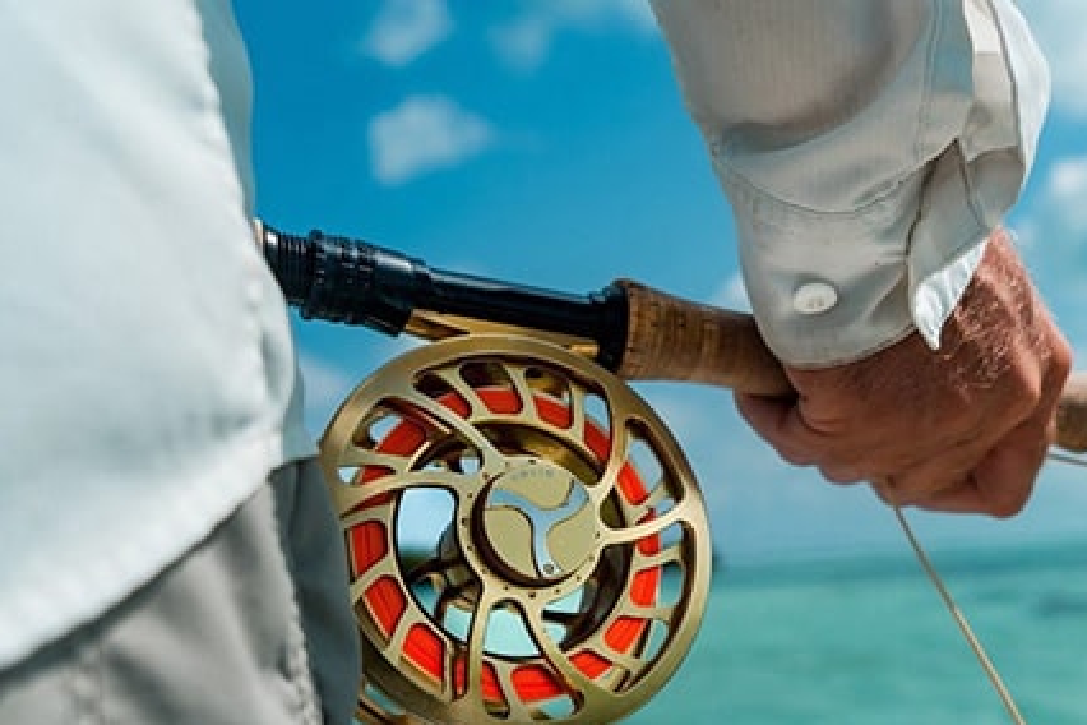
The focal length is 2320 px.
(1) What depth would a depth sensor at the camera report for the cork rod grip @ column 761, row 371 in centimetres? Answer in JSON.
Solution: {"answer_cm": 66.6}
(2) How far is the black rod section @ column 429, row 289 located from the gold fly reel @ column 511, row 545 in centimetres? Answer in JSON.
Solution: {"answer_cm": 7.4}
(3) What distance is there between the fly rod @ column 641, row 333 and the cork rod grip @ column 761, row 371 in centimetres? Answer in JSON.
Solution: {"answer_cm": 3.7}
